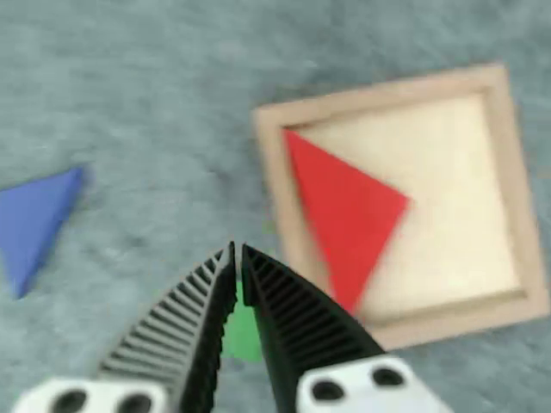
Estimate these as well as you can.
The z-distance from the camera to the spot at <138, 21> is 193 mm.
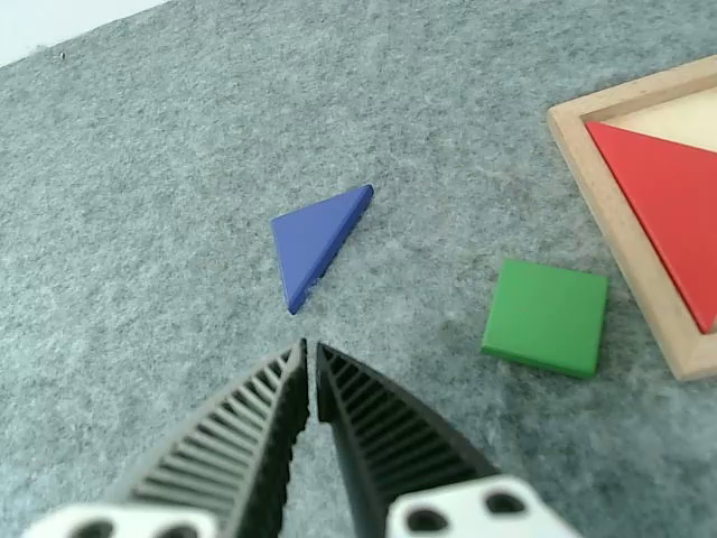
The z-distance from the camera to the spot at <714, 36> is 213 mm.
